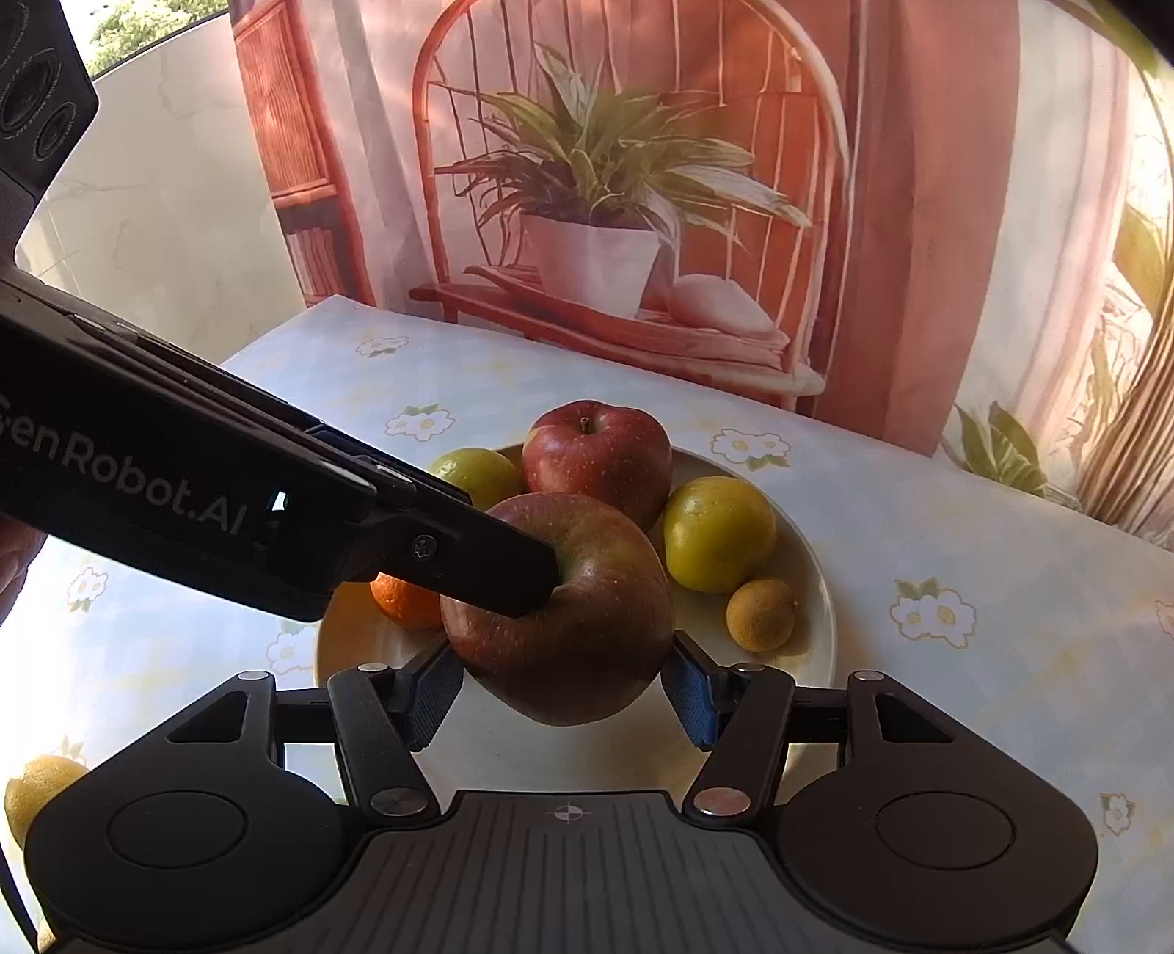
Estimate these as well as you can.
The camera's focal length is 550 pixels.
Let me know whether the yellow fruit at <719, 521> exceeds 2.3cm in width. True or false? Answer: true
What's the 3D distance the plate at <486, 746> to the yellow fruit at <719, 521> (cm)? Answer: approx. 11.8cm
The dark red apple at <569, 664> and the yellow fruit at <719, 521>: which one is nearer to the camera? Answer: the dark red apple
